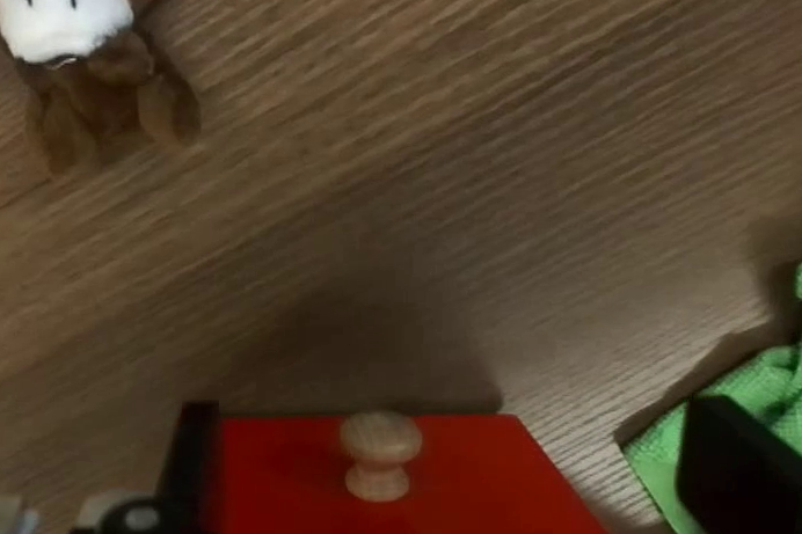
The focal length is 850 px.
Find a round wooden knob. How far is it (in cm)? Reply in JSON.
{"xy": [381, 437], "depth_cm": 23.3}
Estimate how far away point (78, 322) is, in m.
0.27
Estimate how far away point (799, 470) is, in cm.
12.8
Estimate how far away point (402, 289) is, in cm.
27.2
